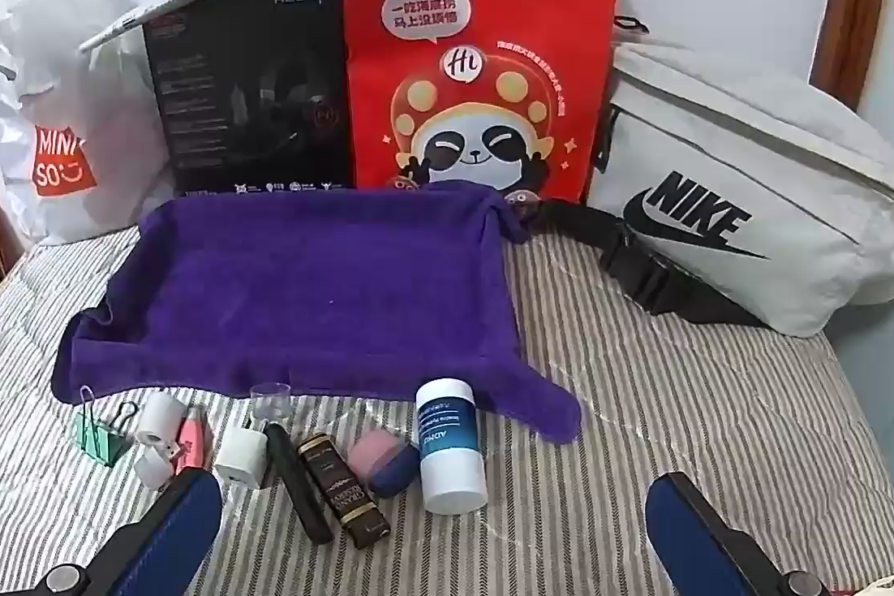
Input: What is the true 3D distance from the white bottle at (453, 479) to the purple towel at (318, 292), in inches? Format: JSON
Output: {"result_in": 8.2}
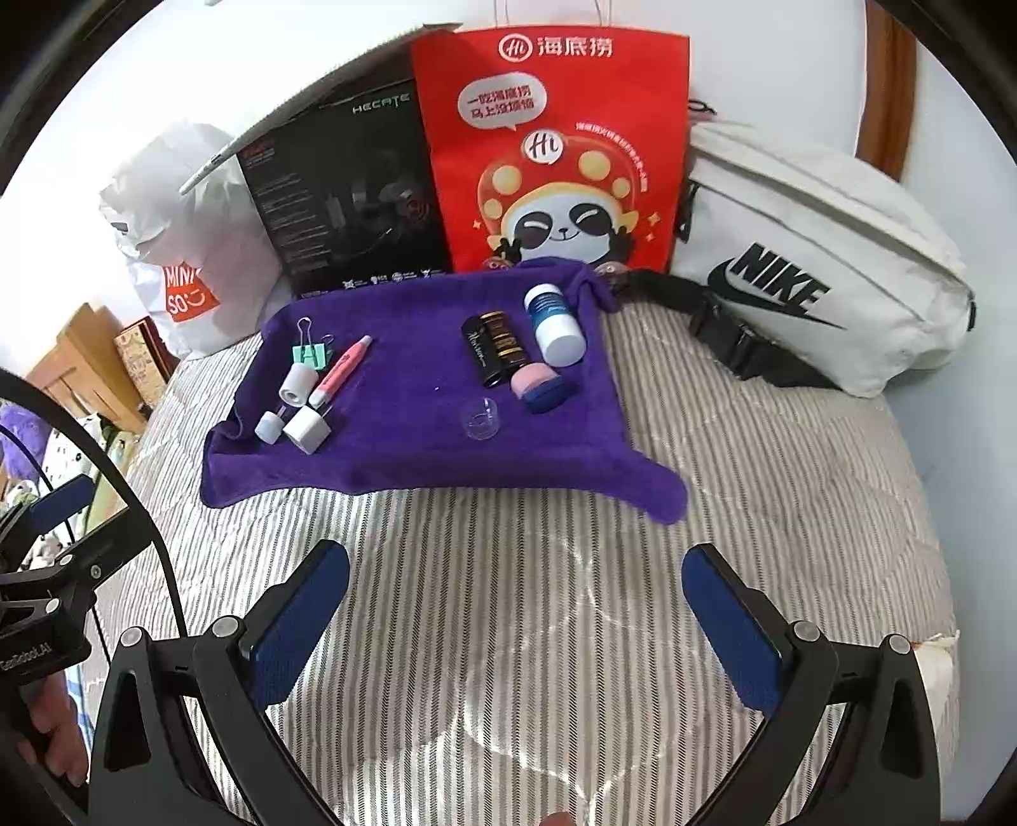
Input: What is the true 3D distance from the purple towel at (397, 431) to the bottle at (556, 328), in inches? Format: JSON
Output: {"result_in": 5.9}
